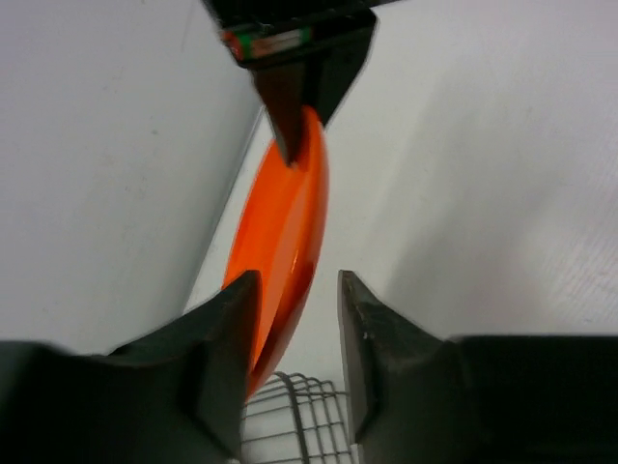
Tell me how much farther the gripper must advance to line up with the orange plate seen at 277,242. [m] 0.055
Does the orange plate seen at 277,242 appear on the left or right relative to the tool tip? left
